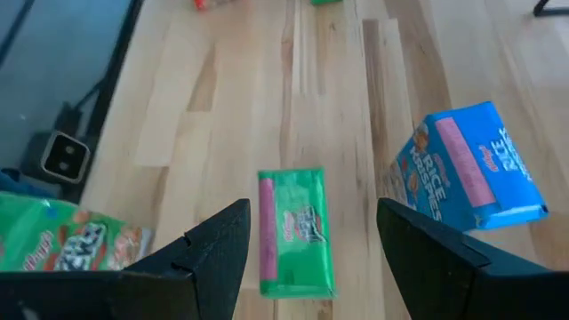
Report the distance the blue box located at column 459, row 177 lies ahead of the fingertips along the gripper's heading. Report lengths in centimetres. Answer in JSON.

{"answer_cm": 5.1}

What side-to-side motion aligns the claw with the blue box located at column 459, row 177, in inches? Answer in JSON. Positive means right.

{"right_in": 3.3}

